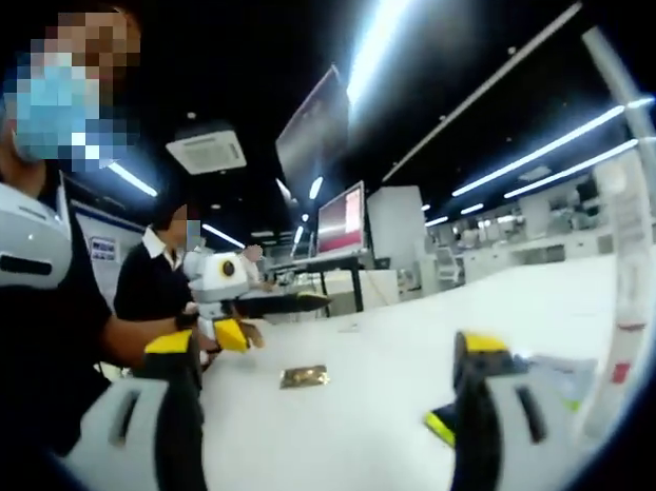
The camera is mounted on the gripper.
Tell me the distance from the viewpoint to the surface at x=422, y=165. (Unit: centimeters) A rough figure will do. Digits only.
413

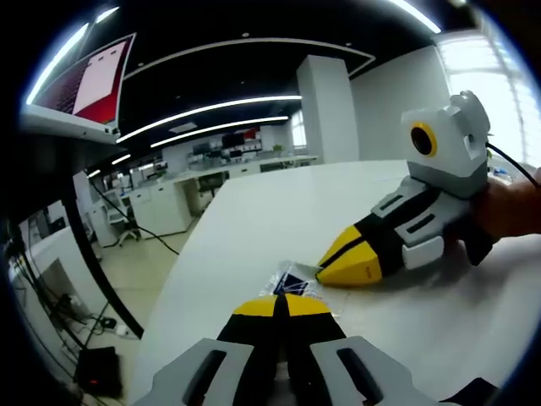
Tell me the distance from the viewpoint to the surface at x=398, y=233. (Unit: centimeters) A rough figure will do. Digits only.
10

